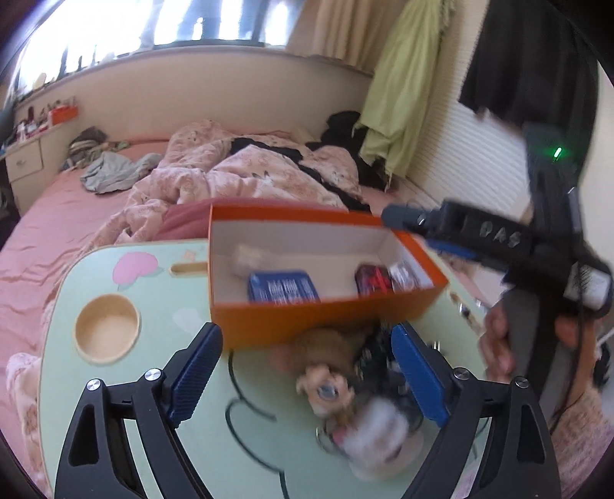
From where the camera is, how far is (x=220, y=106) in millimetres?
800

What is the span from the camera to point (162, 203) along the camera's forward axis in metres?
0.413

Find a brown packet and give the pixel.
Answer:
(373, 280)

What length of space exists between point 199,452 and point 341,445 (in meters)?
0.097

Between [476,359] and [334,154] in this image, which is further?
[334,154]

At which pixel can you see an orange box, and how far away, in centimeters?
(269, 323), 15.6 centimeters

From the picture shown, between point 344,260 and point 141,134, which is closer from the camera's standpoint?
point 344,260

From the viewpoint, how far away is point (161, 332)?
0.541 ft

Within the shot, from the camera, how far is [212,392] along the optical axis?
14.4 cm

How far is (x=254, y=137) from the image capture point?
85.2 cm

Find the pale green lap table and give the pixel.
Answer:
(128, 441)

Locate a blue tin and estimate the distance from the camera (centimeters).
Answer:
(283, 286), 21.6 centimeters

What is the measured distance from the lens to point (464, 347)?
0.792 feet

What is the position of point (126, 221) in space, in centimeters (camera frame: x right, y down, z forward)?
(-39.4, -8.5, 40.4)

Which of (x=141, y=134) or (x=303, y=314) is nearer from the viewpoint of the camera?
(x=303, y=314)

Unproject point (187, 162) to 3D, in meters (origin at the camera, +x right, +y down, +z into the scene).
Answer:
(-0.338, -0.272, 0.567)

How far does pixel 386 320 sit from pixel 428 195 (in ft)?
2.539

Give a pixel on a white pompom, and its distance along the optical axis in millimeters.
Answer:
(378, 434), 119 millimeters

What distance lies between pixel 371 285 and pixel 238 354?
0.151 meters

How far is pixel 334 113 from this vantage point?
3.082ft

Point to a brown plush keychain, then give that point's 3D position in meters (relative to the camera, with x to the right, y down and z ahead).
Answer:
[326,365], at (0.012, 0.072, 0.156)

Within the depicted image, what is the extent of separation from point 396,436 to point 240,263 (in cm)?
20.2

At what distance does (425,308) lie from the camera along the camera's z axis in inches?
9.37
